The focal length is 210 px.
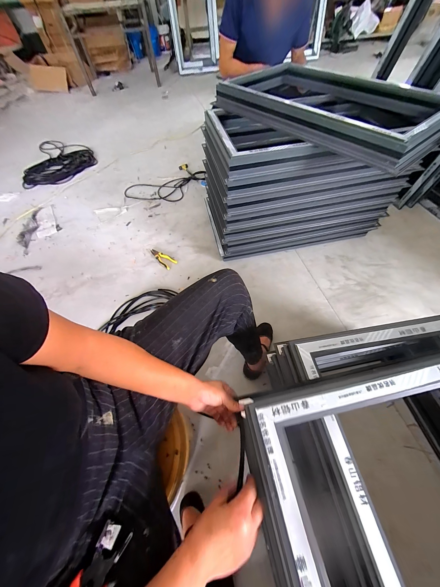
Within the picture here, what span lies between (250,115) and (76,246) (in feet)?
3.945

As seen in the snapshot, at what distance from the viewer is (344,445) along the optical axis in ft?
1.384

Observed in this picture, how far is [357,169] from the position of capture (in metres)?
0.898

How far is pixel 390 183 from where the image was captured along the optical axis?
984mm

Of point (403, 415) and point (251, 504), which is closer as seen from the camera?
point (251, 504)

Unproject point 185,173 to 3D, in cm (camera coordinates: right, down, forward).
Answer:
(-27.5, -94.6, 166.6)

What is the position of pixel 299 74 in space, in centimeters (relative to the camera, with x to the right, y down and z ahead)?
(41.6, -114.6, 110.4)

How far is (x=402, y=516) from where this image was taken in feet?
1.979

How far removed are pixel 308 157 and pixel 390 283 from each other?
761 millimetres

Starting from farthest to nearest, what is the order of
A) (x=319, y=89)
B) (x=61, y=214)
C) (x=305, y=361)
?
(x=61, y=214)
(x=319, y=89)
(x=305, y=361)

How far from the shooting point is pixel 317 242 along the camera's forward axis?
1225 mm

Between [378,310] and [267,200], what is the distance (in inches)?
29.12

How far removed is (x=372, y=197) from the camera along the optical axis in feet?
3.363

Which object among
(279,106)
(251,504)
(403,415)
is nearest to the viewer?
(251,504)

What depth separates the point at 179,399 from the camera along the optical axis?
1.372 ft

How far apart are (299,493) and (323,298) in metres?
0.864

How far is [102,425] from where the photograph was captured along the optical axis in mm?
329

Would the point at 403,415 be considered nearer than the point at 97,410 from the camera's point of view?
No

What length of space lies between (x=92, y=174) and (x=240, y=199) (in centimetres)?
144.9

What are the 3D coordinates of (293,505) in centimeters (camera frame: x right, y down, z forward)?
(11.3, 32.7, 32.5)

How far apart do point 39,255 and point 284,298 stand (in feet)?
4.760

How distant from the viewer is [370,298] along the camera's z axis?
3.429 ft

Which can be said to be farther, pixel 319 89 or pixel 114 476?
pixel 319 89
